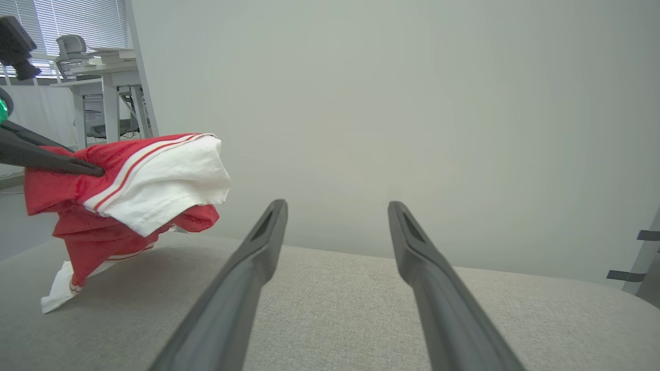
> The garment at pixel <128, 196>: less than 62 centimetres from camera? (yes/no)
Yes.
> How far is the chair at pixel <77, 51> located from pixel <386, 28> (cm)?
Roughly 275.6 centimetres in a straight line.
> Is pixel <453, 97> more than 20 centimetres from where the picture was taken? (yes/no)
Yes.
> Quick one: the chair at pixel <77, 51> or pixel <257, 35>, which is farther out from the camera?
The chair at pixel <77, 51> is deeper.
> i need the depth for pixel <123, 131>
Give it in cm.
Depth: 229.9 centimetres.
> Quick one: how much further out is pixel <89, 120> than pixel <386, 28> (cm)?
166.3 centimetres more distance.
